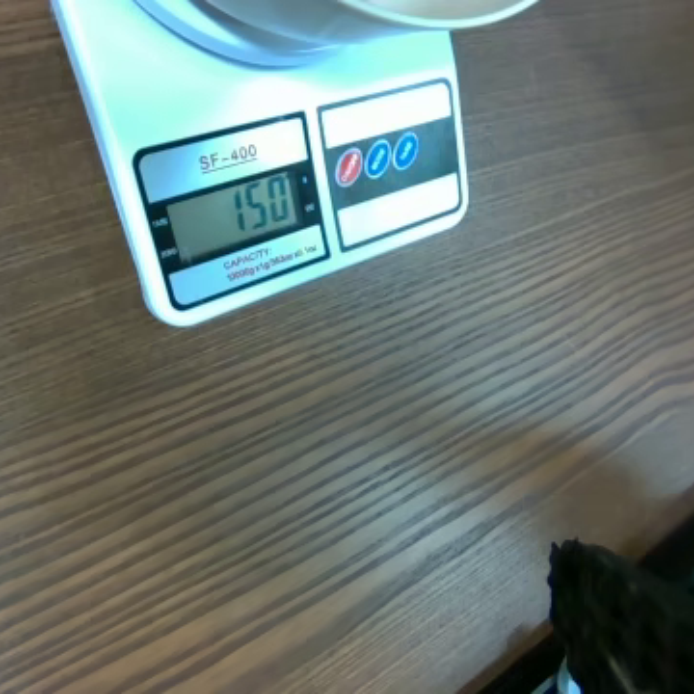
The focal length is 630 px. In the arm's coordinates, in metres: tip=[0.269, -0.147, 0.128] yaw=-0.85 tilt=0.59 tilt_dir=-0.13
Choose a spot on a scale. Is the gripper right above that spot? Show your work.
Scale: at (286, 170)
Where the gripper would land: (96, 413)
Error right in the picture: about 0.065 m
Error up in the picture: about 0.086 m
Picture right, in the arm's axes = (cos(yaw), sin(yaw)) = (cos(-0.85), sin(-0.85)) = (0.660, -0.751)
Picture up, in the arm's axes = (-sin(yaw), cos(yaw)) = (0.751, 0.660)
Move = error right * picture right + error up * picture up = 0.065 * (0.660, -0.751) + 0.086 * (0.751, 0.660) = (0.107, 0.008) m
New position = tip + move = (0.269, -0.147) + (0.107, 0.008) = (0.376, -0.139) m
Distance to move = sqrt(0.107^2 + 0.008^2) = 0.107 m
Lined up (within 0.02 m)? 0.107 >= 0.02, so no
